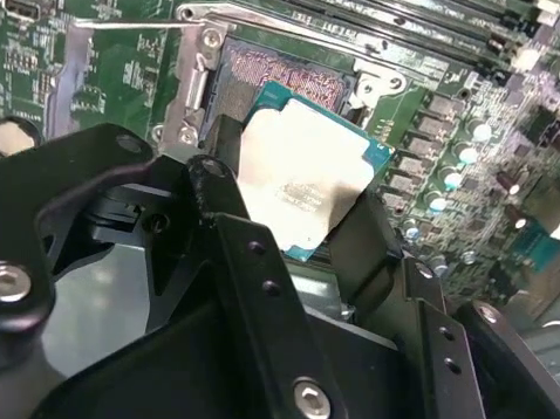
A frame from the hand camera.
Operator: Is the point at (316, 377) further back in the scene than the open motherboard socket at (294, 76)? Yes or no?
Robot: no
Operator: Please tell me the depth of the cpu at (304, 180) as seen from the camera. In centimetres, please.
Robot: 14.7
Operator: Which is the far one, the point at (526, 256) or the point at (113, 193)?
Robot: point at (526, 256)
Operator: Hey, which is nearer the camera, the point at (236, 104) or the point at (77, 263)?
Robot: point at (77, 263)
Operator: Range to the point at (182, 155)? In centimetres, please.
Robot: 12.2
